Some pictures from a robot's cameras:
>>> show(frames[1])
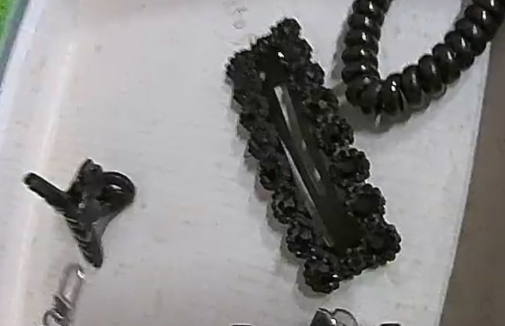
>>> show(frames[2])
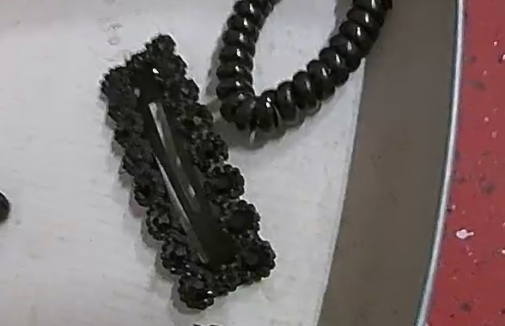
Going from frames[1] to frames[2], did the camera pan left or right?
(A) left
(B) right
B
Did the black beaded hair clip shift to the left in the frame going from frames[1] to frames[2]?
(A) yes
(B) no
A
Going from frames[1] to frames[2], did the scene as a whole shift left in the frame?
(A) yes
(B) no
A
